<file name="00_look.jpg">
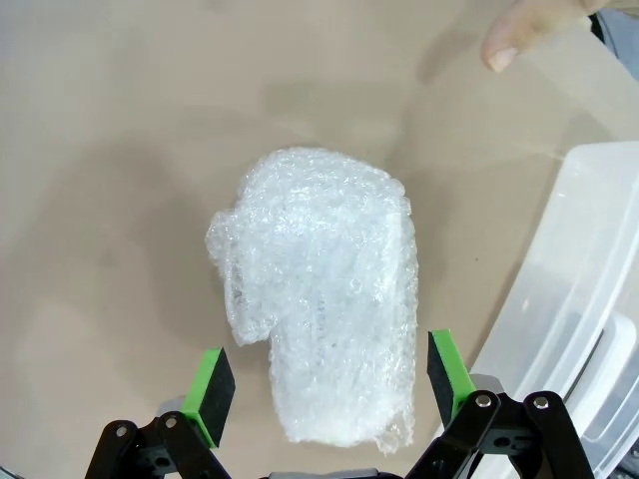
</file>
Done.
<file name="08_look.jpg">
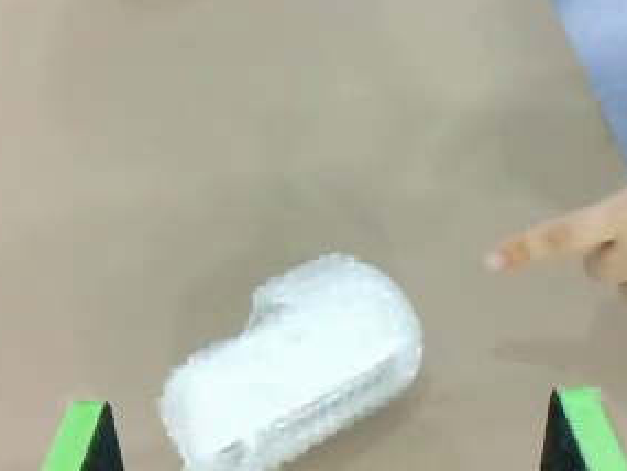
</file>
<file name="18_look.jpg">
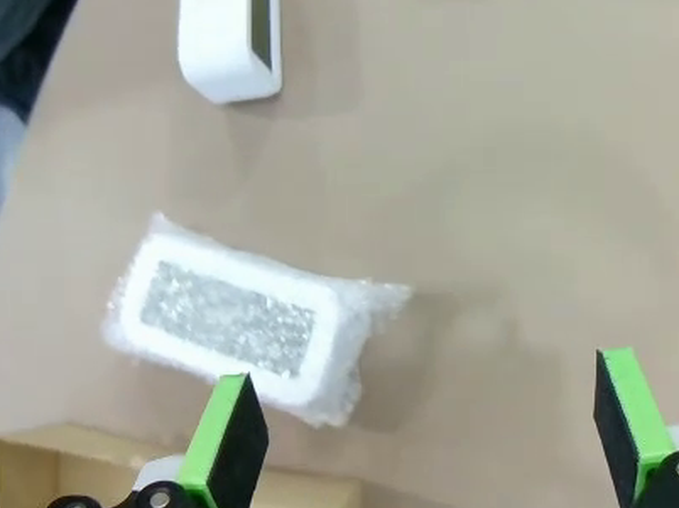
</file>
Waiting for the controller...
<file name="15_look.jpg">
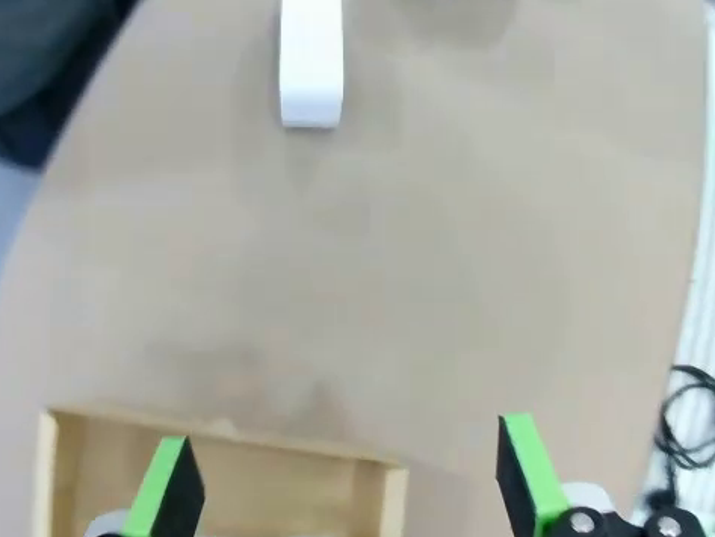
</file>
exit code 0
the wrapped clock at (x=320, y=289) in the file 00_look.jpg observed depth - 0.138 m
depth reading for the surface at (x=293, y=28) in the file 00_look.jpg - 0.178 m
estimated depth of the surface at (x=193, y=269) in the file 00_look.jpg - 0.207 m
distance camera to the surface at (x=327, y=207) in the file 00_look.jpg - 0.131 m
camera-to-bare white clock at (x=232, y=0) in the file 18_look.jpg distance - 0.364 m
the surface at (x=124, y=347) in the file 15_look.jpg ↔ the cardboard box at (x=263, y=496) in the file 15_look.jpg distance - 0.162 m
